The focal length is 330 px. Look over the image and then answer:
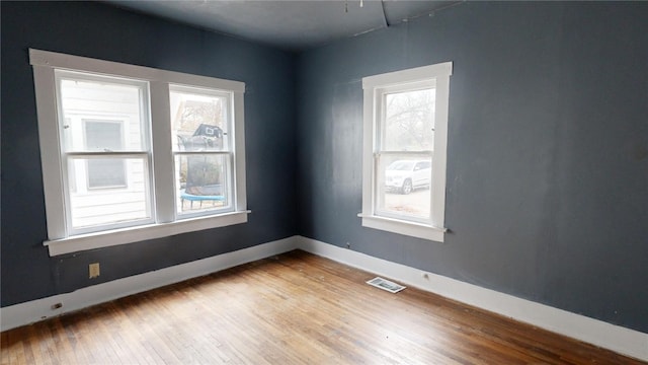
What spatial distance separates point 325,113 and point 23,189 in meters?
3.04

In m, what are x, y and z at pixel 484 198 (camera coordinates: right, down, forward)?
(1.42, 0.14, 2.92)

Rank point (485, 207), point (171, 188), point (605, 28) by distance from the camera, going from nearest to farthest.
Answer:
point (605, 28) → point (485, 207) → point (171, 188)

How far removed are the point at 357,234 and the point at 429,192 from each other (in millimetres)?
1071

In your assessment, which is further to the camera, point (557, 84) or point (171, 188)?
point (171, 188)

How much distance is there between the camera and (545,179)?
258 centimetres

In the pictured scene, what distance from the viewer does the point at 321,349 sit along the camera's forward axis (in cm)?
237

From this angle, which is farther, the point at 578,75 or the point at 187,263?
the point at 187,263

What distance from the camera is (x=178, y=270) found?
11.7 feet

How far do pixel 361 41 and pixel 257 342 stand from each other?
3194mm

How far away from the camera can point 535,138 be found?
2.62 m

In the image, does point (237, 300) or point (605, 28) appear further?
point (237, 300)

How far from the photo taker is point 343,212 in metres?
4.13

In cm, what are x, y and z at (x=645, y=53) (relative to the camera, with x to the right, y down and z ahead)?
(207, -83, 213)

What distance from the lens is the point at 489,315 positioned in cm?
283

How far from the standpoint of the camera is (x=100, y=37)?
2.94m

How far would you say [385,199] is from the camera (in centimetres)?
377

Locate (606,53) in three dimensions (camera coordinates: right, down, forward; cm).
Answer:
(195, -89, 228)

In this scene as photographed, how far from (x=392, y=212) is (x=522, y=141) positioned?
1.48 meters

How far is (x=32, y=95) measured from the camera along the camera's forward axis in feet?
8.70

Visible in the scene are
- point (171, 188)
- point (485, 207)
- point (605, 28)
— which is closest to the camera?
point (605, 28)

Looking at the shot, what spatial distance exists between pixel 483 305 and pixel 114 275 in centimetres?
342

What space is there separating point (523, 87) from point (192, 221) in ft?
11.2
